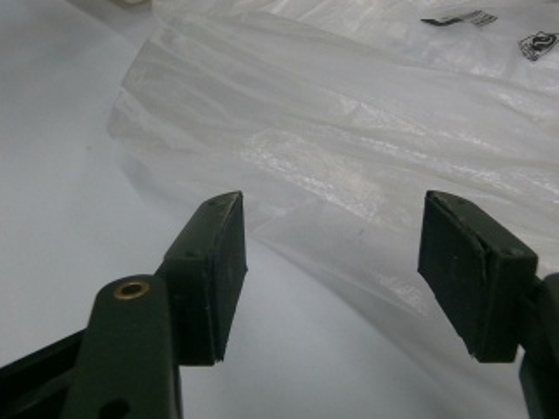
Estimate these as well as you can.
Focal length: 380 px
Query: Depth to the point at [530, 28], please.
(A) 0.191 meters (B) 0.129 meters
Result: (A) 0.191 meters
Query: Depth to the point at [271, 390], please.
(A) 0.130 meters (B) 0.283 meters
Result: (A) 0.130 meters
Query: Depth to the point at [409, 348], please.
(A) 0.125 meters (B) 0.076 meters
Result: (A) 0.125 meters
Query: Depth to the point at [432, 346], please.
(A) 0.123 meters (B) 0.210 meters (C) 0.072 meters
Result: (A) 0.123 meters
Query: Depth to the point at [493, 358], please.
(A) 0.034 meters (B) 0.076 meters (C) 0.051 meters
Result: (B) 0.076 meters
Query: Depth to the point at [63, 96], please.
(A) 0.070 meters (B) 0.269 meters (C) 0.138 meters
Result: (B) 0.269 meters
